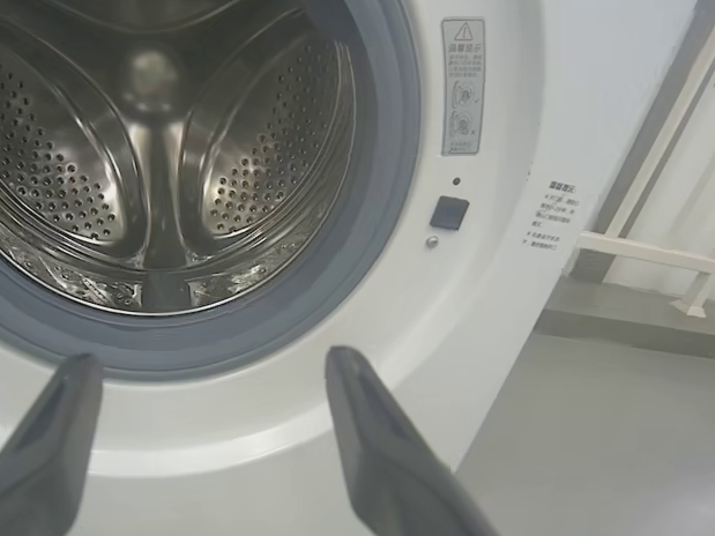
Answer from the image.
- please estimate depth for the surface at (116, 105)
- Roughly 62.4 cm
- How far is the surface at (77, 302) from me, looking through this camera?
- Roughly 39.1 cm
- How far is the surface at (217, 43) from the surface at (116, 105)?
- Roughly 13.7 cm
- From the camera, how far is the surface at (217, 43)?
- Roughly 64.2 cm
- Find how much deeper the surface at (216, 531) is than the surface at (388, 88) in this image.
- Roughly 9.6 cm
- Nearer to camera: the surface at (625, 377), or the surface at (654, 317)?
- The surface at (625, 377)
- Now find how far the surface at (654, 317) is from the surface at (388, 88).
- Roughly 157.4 cm
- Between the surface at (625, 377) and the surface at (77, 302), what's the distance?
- Roughly 137.7 cm
